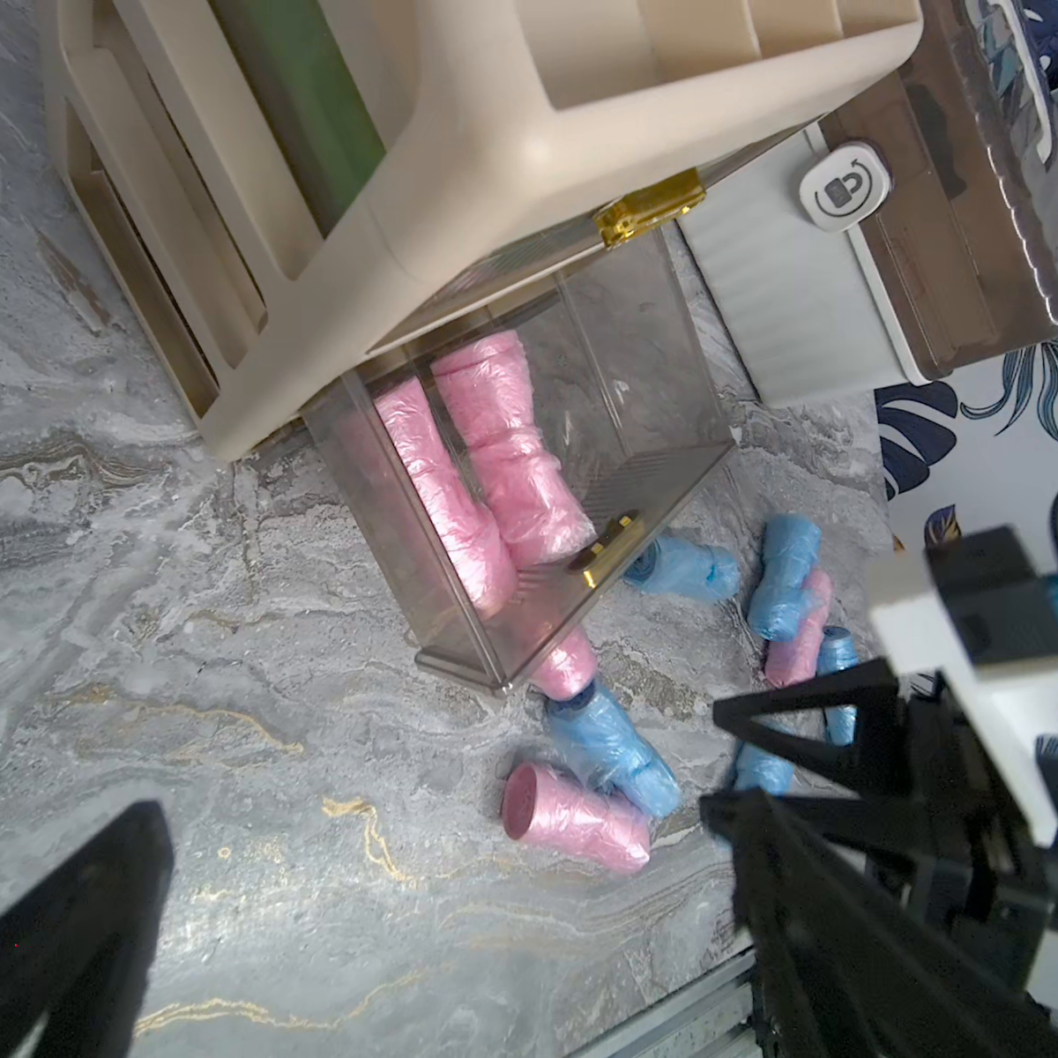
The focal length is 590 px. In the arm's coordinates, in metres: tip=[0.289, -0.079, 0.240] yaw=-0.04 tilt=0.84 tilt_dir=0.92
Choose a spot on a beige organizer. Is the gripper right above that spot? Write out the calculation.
Beige organizer: pixel (226, 112)
Spot straight below the gripper: (200, 690)
Offset right in the picture ≈ -0.033 m (measured in the arm's xy plane; from this camera angle, the point appears right of the landing spot)
Offset up in the picture ≈ 0.152 m
Picture right, in the arm's axes = (cos(yaw), sin(yaw)) = (cos(-0.04), sin(-0.04)) = (0.999, -0.040)
Picture up, in the arm's axes = (-sin(yaw), cos(yaw)) = (0.040, 0.999)
Move = offset right × picture right + offset up × picture up = -0.033 × (0.999, -0.040) + 0.152 × (0.040, 0.999) = (-0.027, 0.153) m
New position = tip + move = (0.289, -0.079) + (-0.027, 0.153) = (0.262, 0.074) m
Length of the move = √((-0.027)² + 0.153²) = 0.155 m
Lined up (within 0.02 m)? 0.155 ≥ 0.02, so no
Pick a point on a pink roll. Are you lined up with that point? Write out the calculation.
Pink roll: pixel (561, 817)
Spot straight below the gripper: (200, 690)
Offset right in the picture ≈ 0.202 m
Offset up in the picture ≈ -0.078 m
Picture right, in the arm's axes = (cos(yaw), sin(yaw)) = (cos(-0.04), sin(-0.04)) = (0.999, -0.040)
Picture up, in the arm's axes = (-sin(yaw), cos(yaw)) = (0.040, 0.999)
Move = offset right × picture right + offset up × picture up = 0.202 × (0.999, -0.040) + (-0.078) × (0.040, 0.999) = (0.199, -0.086) m
New position = tip + move = (0.289, -0.079) + (0.199, -0.086) = (0.488, -0.165) m
Length of the move = √(0.199² + (-0.086)²) = 0.217 m
Lined up (within 0.02 m)? 0.217 ≥ 0.02, so no
